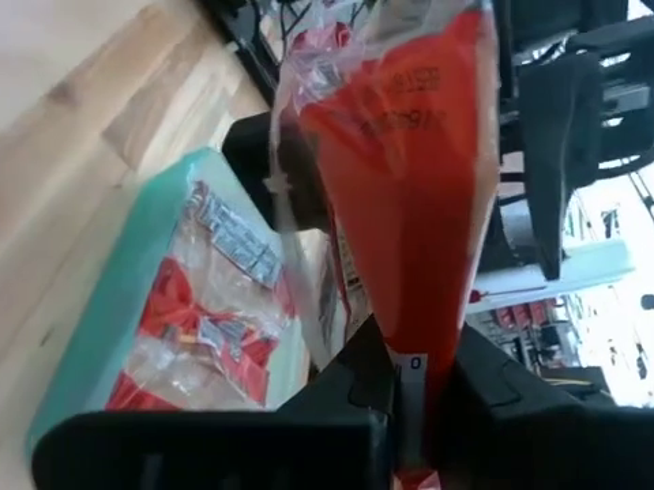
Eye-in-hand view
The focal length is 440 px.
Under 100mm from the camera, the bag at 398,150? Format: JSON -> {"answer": true}
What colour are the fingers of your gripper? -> Black
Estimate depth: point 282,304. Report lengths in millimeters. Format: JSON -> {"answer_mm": 415}
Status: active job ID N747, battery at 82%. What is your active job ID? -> N747
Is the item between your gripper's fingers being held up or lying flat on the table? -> It is being held up in the gripper.
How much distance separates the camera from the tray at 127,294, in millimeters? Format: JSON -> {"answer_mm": 303}
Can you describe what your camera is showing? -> A black gripper holds a red and clear plastic package above a wooden table, with more such packages in a pale green container and robotic equipment in the background.
